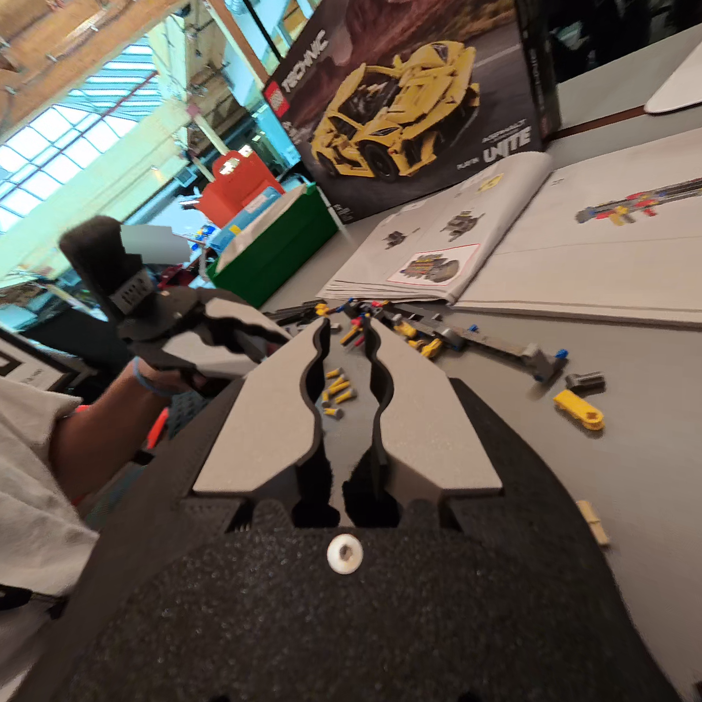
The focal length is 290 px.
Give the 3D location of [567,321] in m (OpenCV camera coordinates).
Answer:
(0.139, -0.019, 0.189)

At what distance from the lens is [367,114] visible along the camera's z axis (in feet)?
1.395

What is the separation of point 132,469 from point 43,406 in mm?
204

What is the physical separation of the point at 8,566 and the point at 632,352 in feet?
1.531

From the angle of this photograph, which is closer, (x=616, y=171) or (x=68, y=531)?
(x=616, y=171)

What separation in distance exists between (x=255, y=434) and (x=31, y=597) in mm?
311

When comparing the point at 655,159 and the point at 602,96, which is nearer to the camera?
the point at 655,159

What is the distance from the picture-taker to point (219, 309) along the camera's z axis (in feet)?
0.909

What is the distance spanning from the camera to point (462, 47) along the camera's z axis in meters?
0.314

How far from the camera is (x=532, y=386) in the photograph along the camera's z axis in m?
0.175

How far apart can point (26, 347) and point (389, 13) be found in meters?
0.930

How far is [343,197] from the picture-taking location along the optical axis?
1.886 feet

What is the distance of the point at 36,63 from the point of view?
3365 mm

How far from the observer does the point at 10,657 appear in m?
0.210

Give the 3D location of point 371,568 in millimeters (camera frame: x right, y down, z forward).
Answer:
(3, 35, 48)

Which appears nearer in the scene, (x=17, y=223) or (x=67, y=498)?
(x=67, y=498)

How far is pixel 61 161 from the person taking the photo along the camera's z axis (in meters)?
4.636
